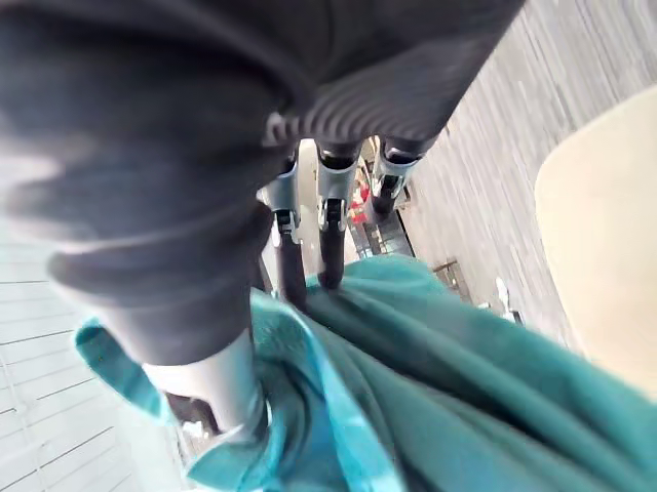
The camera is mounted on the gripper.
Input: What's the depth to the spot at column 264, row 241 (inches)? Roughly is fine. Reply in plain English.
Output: From the lens, the spot at column 264, row 241 is about 3 in away.
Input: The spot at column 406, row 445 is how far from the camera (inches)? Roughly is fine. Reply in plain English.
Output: Along the camera's viewing axis, the spot at column 406, row 445 is 4 in out.
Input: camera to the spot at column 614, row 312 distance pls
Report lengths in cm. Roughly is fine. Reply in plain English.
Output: Seen from the camera, the spot at column 614, row 312 lies at a depth of 35 cm.
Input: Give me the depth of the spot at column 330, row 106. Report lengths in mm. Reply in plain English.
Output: In this image, the depth of the spot at column 330, row 106 is roughly 65 mm.
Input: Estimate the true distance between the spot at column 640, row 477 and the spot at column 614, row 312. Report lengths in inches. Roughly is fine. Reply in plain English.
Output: The segment joining the spot at column 640, row 477 and the spot at column 614, row 312 has a length of 13 in.
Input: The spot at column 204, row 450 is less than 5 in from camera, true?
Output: Yes.
